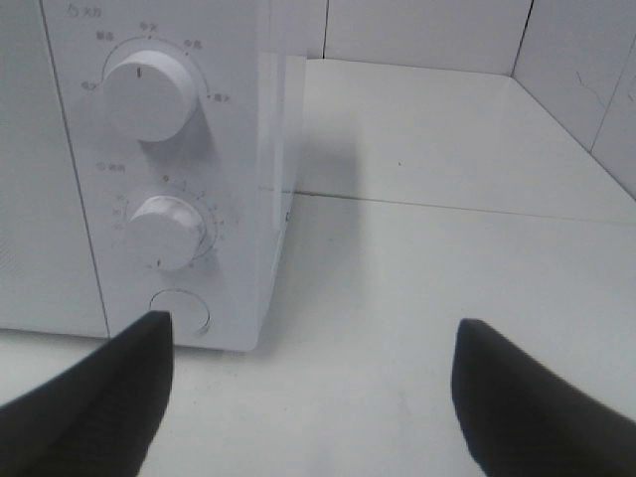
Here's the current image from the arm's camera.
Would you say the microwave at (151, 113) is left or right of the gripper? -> Left.
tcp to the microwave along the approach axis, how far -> 4.8 inches.
